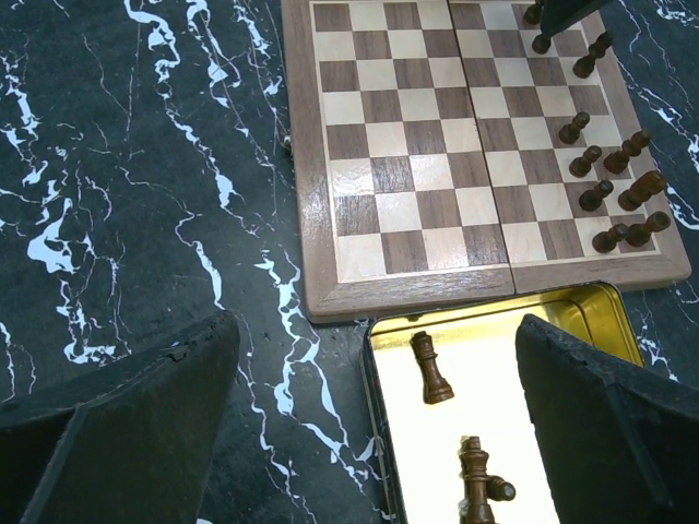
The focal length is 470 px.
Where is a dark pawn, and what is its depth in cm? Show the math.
Position in the image: (580, 168)
Edge pixels: (572, 174), (599, 147)
Apparent size = √((599 − 572)² + (174 − 147)²) = 38 px
True size ≈ 2.8 cm
Depth = focal length × true size ÷ apparent size = 470 × 2.8 ÷ 38 = 34.6 cm
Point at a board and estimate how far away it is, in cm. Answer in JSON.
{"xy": [445, 223], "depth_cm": 33.9}
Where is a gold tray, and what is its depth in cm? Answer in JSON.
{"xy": [419, 430], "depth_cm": 31.0}
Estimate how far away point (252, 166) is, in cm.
36.5
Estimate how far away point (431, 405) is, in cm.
31.6
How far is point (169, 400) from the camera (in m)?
0.099
